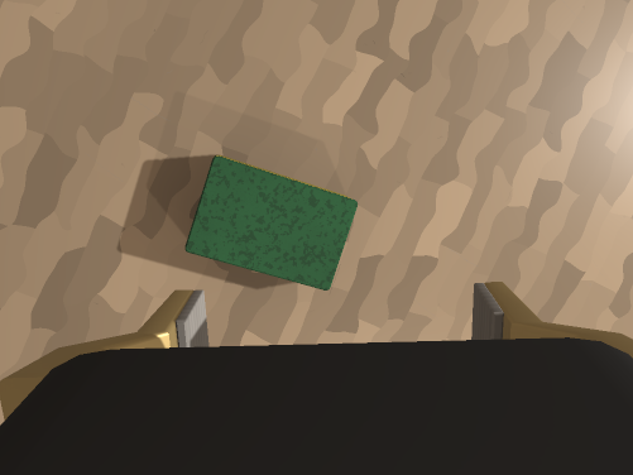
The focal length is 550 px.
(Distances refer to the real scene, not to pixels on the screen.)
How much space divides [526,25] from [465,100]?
0.068 meters

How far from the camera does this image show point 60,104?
340mm

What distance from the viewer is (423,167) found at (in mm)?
383

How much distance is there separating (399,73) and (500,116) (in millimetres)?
80

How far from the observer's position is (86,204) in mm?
352

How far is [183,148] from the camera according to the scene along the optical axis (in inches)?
14.00

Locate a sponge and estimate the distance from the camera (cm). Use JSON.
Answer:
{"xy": [271, 224], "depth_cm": 34.1}

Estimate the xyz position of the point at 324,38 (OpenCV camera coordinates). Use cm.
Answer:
(0.5, -13.0, 35.7)

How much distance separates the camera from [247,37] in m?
0.349

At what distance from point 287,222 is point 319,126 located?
7.2 cm

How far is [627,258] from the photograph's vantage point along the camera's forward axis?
42.2 cm

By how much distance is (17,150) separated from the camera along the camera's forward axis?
0.341m

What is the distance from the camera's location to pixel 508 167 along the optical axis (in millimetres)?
393

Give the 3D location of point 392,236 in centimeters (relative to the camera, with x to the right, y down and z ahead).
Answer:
(5.4, -0.1, 38.8)
